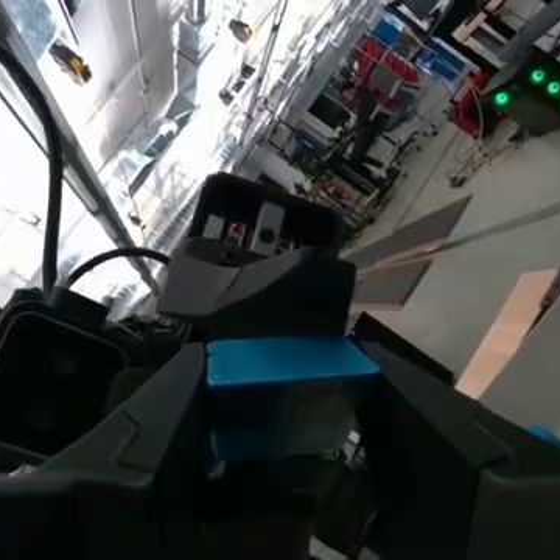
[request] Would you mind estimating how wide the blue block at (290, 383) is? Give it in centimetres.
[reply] Around 2.7 cm across.
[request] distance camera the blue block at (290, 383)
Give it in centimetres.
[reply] That's 8.5 cm.
